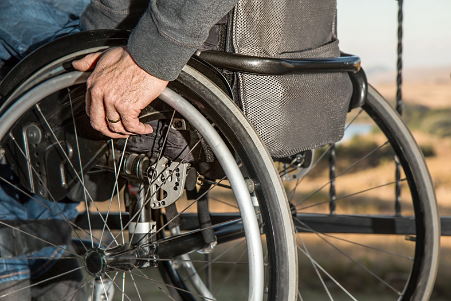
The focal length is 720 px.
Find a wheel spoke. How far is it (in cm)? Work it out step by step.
Pixel: (81, 169)
Edge pixels: (68, 88), (93, 246)
Apparent size = sqrt((93 - 68)^2 + (246 - 88)^2) = 160 px
True size ≈ 20.6 cm
Distance from the camera = focal length * true size / apparent size = 720 * 20.6 / 160 = 92.7 cm
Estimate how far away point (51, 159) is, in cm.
96.3
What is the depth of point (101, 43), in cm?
86.5
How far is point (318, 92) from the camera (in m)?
0.89
